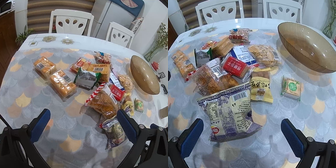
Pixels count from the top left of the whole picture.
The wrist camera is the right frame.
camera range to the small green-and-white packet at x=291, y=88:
211 mm.
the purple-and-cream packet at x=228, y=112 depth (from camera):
144 mm.
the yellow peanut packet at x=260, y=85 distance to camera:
199 mm.
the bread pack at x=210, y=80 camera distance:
169 mm.
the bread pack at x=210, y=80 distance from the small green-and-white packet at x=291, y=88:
185 mm.
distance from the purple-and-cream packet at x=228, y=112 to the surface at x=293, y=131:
106 mm.
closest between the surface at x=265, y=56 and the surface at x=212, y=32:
The surface at x=265, y=56.
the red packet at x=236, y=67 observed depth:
213 mm.
